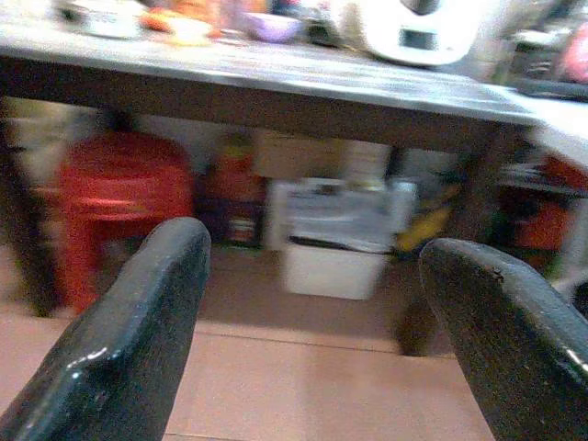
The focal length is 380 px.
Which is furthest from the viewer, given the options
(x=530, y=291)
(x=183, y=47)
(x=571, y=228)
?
(x=571, y=228)

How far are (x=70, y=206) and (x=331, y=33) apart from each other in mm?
845

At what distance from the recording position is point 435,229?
1.193 m

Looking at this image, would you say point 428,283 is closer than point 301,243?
Yes

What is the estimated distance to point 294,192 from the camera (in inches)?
47.55

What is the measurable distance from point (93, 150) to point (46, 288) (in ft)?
1.271

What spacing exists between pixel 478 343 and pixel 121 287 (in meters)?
0.073

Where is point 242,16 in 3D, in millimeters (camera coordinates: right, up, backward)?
(-150, 549, -1000)

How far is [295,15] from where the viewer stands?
1113 millimetres

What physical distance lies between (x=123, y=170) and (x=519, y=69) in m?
1.085

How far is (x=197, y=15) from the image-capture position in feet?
3.436

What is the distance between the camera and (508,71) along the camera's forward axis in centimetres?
108.4

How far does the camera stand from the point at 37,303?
973 millimetres

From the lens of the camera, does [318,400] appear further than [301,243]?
No

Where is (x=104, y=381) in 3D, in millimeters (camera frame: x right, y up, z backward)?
(-29, -24, -55)

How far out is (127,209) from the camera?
84.1 centimetres

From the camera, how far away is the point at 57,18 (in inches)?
35.50

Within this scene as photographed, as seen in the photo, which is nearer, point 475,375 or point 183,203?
point 475,375

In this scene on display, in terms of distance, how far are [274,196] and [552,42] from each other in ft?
2.847

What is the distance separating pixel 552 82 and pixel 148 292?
103.5cm

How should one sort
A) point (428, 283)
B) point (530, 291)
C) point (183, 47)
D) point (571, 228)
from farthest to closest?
point (571, 228), point (183, 47), point (428, 283), point (530, 291)

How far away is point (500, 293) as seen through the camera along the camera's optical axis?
0.238 ft

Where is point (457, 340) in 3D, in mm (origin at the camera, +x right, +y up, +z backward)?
(38, -28, -88)
